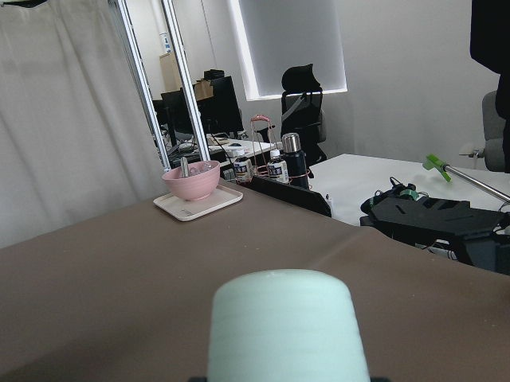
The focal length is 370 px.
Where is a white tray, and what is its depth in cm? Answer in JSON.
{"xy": [183, 210], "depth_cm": 115.4}
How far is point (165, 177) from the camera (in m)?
1.24
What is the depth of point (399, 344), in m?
0.48
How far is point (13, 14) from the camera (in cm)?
156.1
